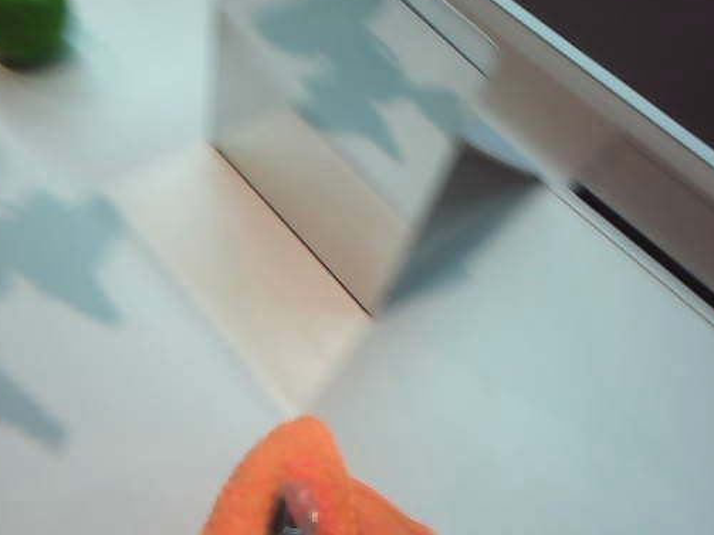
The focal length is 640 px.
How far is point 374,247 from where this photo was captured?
429 millimetres

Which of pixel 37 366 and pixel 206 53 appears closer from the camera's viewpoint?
pixel 37 366

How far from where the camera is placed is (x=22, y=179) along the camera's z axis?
1.565 feet

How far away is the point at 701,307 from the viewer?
53.3cm

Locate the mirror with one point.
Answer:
(334, 135)

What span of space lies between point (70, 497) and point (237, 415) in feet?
0.354

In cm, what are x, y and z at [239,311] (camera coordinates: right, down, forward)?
(-8.4, 3.1, 45.7)

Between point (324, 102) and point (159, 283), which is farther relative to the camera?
point (159, 283)

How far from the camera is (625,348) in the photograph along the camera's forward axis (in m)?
0.501

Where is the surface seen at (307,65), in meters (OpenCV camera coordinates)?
(-0.030, -0.121, 0.384)

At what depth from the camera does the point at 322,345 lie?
456 millimetres

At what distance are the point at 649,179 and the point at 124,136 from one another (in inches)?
18.05

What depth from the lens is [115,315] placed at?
1.438 feet

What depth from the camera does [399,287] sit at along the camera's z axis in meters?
0.492

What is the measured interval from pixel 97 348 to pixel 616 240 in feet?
1.370

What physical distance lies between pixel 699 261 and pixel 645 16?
21.7 centimetres

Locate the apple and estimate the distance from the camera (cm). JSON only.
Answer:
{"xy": [16, 6], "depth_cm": 47.2}

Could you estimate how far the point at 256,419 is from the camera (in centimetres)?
42.1

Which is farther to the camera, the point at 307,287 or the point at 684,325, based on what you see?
the point at 684,325
